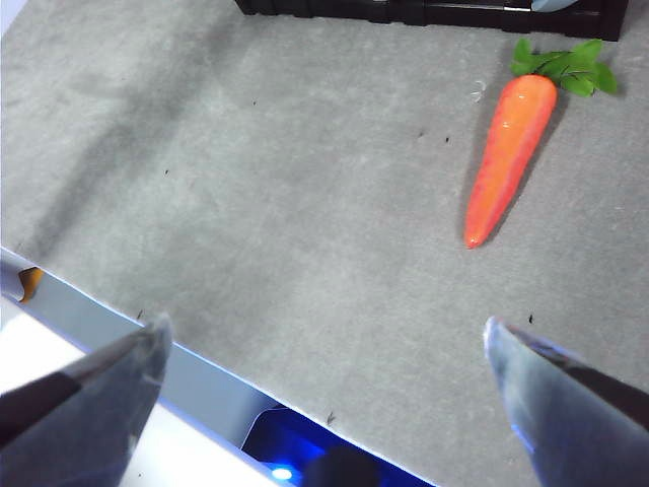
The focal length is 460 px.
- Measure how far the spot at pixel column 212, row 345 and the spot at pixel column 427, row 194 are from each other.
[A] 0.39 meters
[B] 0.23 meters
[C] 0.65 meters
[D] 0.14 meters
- B
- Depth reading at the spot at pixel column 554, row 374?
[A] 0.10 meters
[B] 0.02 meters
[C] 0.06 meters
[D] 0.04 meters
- A
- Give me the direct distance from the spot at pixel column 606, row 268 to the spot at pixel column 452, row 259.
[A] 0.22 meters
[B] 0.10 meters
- B
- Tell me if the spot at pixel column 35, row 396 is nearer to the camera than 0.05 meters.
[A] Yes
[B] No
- B
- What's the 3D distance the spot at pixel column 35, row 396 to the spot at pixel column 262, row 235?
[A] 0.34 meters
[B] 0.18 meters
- A
